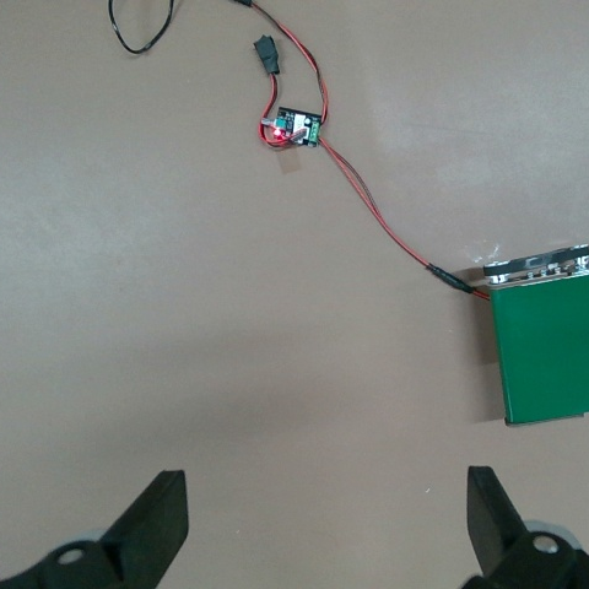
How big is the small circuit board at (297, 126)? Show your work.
Real size ≈ 5.0 cm
Opposite edges: (274, 122), (318, 131)
Size in the image = √((318 − 274)² + (131 − 122)²) = 45 px
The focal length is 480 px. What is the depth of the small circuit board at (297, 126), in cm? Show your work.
Depth = focal length × real size ÷ size in the image = 480 × 5.0 ÷ 45 = 53.3 cm
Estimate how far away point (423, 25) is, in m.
0.519
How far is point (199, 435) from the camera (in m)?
0.591
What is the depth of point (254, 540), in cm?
61.1
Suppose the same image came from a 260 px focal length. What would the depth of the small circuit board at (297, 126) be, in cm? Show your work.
Depth = focal length × real size ÷ size in the image = 260 × 5.0 ÷ 45 = 28.9 cm
